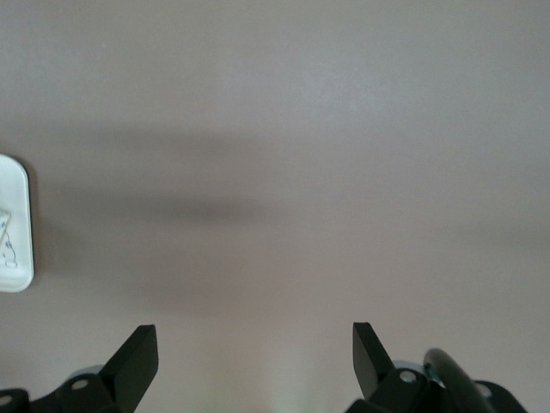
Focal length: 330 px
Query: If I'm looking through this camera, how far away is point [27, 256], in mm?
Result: 520 mm
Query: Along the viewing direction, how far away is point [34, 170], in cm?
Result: 49.0 cm
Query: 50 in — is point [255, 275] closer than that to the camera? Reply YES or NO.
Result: YES
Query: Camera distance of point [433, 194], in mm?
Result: 510 mm
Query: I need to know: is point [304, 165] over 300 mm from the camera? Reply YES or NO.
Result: YES
